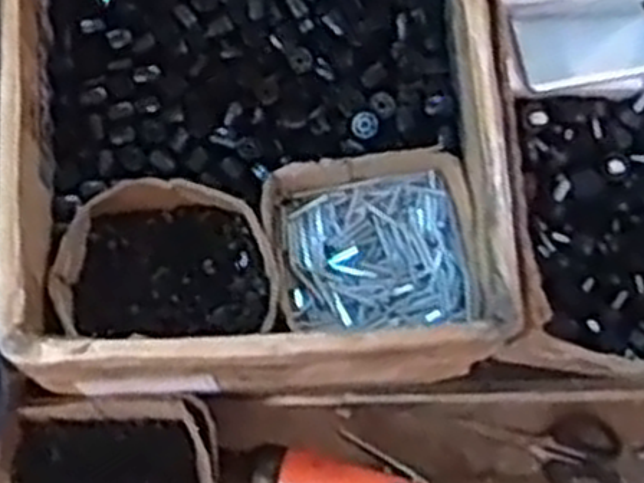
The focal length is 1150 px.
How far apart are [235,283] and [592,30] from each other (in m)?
0.351

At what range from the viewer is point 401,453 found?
37.73 inches

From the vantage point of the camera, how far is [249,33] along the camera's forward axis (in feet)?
3.089

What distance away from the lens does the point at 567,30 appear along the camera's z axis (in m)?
0.920

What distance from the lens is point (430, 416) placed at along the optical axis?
3.169ft

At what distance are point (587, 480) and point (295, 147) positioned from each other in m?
0.355

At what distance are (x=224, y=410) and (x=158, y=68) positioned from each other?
11.14 inches

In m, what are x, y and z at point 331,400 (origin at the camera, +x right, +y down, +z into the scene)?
(0.007, 0.128, 0.950)

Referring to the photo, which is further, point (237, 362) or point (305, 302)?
point (305, 302)

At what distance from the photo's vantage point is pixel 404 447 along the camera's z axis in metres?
0.961

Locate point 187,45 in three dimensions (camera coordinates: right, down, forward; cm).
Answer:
(-11.1, -16.3, 93.9)

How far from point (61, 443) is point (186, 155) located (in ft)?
0.823

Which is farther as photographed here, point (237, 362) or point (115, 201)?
point (115, 201)

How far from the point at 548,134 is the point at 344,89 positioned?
0.167 meters

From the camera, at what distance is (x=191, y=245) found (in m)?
0.902

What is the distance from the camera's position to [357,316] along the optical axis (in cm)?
88.3

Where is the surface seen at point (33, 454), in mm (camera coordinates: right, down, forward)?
(-228, 168, 914)

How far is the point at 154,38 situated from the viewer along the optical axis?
0.935 metres

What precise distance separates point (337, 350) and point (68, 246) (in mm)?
240

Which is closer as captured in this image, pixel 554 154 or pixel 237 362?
pixel 237 362

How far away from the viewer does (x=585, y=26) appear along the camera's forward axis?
0.922 m
